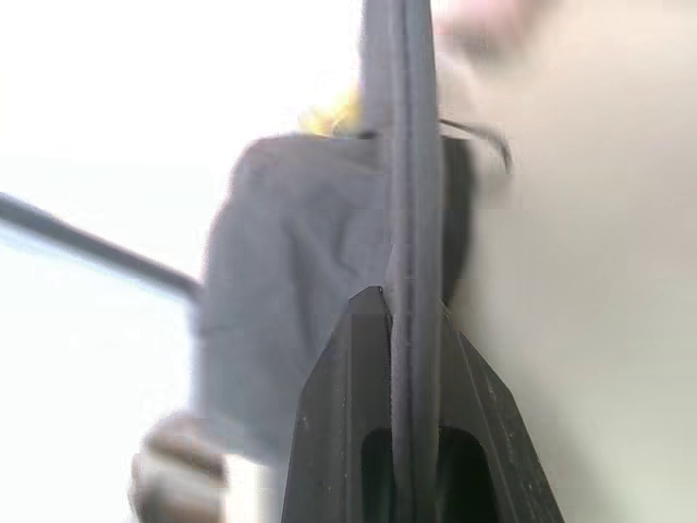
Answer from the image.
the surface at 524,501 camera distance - 0.054 m
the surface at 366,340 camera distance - 0.070 m
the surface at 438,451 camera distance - 0.061 m
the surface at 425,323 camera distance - 0.066 m
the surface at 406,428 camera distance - 0.060 m
